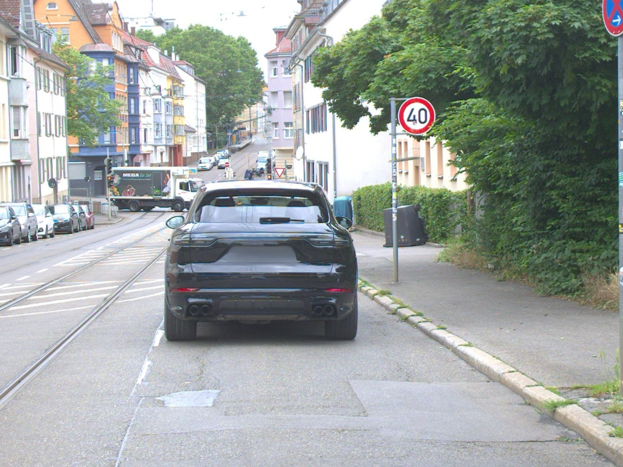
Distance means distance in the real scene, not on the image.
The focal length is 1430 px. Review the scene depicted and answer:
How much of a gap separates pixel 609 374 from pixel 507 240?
12527 mm

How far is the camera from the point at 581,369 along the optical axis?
11748 millimetres

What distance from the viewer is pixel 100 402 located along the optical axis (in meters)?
10.4

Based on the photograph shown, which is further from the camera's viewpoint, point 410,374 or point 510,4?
point 510,4

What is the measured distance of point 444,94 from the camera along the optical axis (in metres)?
24.3

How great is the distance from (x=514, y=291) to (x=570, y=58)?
4.69 meters

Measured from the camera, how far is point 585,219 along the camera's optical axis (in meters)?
18.1

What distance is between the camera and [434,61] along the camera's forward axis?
23.0 m

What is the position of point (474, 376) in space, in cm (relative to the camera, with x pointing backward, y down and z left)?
(-1234, 122, -141)

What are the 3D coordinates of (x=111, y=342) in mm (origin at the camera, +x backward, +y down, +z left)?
(-14714, 1119, 2069)

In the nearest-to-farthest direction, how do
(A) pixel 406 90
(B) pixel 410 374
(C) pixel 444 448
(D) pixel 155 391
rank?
1. (C) pixel 444 448
2. (D) pixel 155 391
3. (B) pixel 410 374
4. (A) pixel 406 90

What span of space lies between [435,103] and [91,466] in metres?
15.3

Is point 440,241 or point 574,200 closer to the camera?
point 574,200

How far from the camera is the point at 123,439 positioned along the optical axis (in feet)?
28.8

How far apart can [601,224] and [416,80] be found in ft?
20.0

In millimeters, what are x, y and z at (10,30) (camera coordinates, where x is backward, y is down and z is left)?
(-73590, -10416, 15592)

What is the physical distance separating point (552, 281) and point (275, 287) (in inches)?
321

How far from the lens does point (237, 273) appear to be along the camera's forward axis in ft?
44.3

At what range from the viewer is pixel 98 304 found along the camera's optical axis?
65.5 feet

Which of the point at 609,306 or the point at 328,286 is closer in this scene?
the point at 328,286

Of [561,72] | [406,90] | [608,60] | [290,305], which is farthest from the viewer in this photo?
[406,90]

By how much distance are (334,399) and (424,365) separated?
2419 mm

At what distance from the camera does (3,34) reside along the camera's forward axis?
2827 inches
